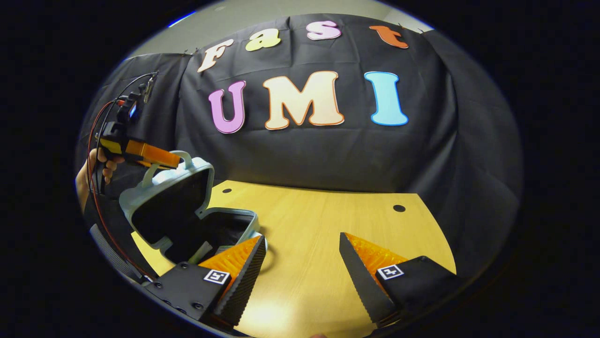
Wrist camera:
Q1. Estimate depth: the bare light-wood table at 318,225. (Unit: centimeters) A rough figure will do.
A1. 48

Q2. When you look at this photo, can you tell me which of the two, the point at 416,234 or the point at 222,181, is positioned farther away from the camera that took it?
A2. point at 222,181

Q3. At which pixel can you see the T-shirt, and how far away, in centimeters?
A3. not in frame

